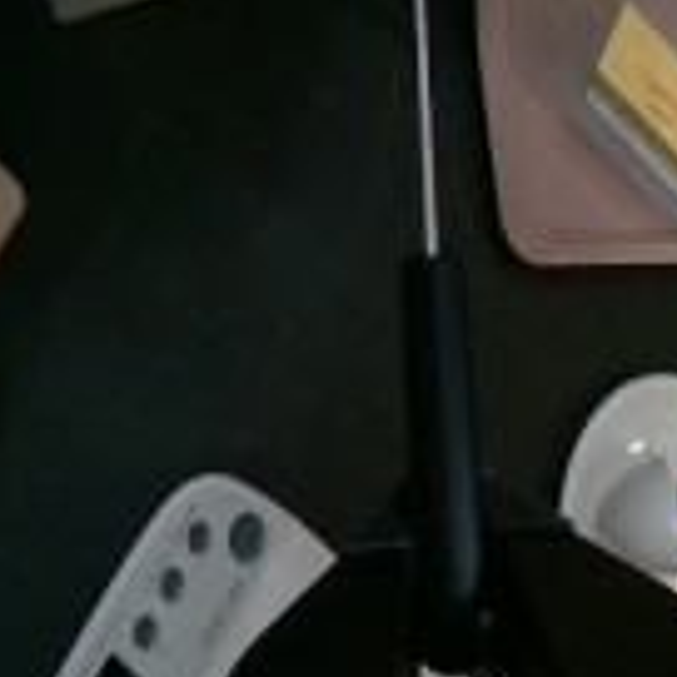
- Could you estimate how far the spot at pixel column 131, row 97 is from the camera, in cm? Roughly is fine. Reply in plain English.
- The camera sees the spot at pixel column 131, row 97 at a depth of 29 cm.
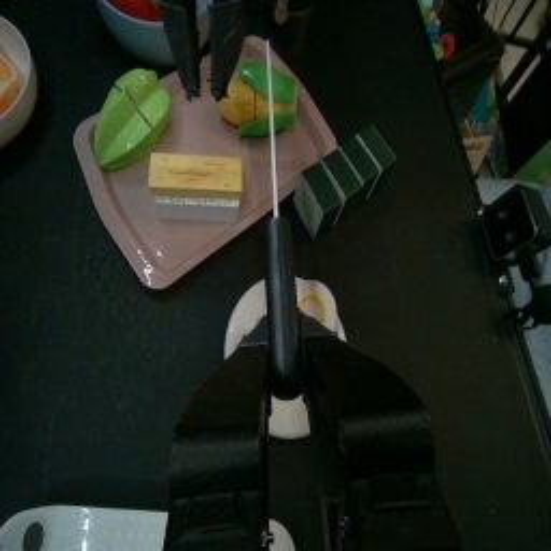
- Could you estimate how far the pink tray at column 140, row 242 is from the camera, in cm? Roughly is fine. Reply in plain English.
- The camera sees the pink tray at column 140, row 242 at a depth of 28 cm.
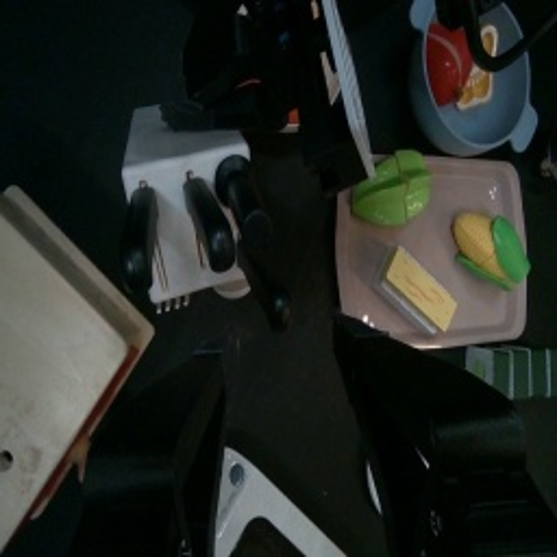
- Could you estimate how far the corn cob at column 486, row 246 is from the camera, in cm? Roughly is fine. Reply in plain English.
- The camera sees the corn cob at column 486, row 246 at a depth of 33 cm.
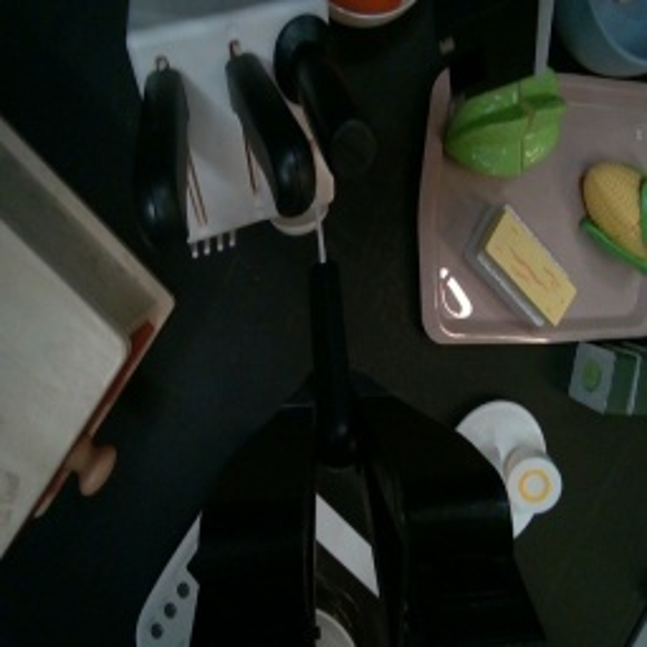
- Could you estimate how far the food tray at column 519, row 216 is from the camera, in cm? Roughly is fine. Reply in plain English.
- The camera sees the food tray at column 519, row 216 at a depth of 30 cm.
